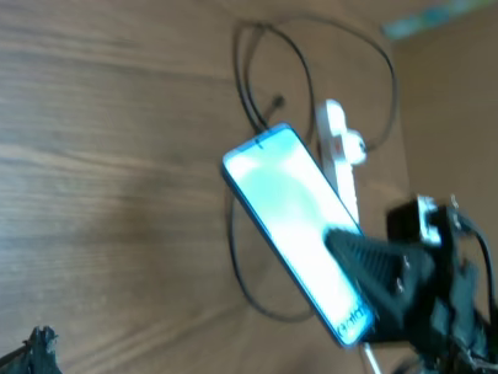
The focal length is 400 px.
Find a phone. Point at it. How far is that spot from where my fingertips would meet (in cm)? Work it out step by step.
Where the fingertips would meet: at (249, 363), depth ≈ 9.5 cm
Phone: at (283, 191), depth ≈ 29.0 cm
Ahead = object depth - fingertip depth = 29.0 - 9.5 = 19.5 cm
Right of the fingertips ≈ 2.3 cm
Down from the fingertips ≈ -5.6 cm
Total distance = sqrt(ahead^2 + right^2 + down^2) = sqrt(19.5^2 + 2.3^2 + (-5.6)^2) = 20.4 cm
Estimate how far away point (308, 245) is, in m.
0.29
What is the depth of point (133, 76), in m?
0.41
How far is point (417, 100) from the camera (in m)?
0.97
